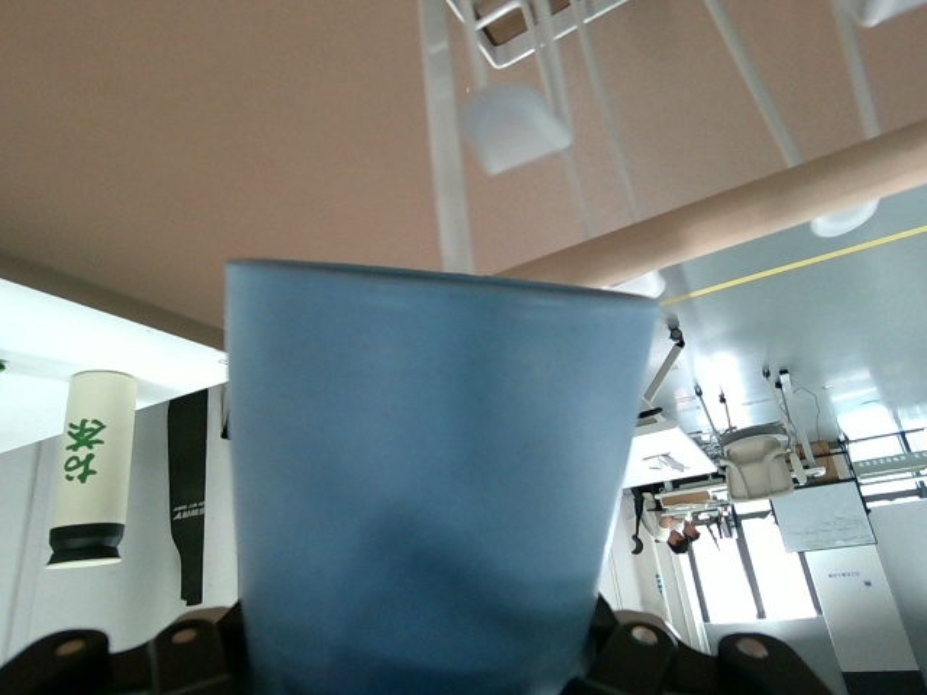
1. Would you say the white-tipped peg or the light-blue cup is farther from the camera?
white-tipped peg
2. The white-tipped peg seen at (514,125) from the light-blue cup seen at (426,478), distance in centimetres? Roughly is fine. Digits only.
8
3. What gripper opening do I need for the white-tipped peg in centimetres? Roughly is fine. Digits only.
2
